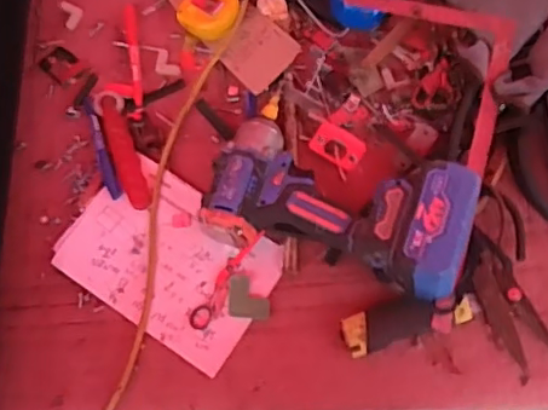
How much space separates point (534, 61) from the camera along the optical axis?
2.383 ft

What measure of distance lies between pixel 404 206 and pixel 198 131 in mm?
254

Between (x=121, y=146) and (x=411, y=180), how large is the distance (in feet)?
1.011

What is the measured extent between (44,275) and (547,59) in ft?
1.836

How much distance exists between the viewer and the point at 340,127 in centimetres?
76.1

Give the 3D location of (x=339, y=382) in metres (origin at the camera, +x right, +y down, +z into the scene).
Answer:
(0.062, 0.172, 0.689)

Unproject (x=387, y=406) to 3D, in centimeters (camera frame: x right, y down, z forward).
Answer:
(10.8, 19.3, 68.6)

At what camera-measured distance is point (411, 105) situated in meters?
0.759

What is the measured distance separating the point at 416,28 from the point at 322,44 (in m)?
0.105

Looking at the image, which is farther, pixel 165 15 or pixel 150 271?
pixel 165 15

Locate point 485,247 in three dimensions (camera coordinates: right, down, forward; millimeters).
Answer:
(207, 41, 707)

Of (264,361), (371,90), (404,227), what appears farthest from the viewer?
(371,90)

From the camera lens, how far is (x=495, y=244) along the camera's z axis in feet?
2.320

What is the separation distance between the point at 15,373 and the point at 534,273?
521mm

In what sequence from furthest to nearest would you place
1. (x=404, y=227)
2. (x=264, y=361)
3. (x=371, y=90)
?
(x=371, y=90) > (x=264, y=361) > (x=404, y=227)

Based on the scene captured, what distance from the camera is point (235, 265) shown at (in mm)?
721

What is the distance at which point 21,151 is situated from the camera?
0.760m

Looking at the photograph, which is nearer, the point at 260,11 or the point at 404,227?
the point at 404,227

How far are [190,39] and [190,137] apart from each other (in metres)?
0.124

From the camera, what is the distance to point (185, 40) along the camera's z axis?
31.49 inches

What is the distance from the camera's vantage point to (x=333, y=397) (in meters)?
0.685

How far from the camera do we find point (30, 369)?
0.686 m
